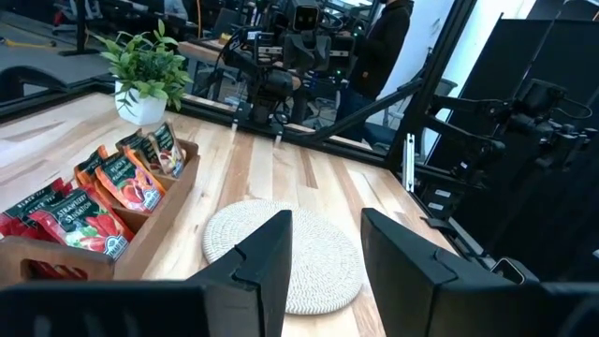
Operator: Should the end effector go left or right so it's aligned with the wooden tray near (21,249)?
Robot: Left
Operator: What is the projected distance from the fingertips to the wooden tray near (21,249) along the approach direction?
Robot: About 2.8 in
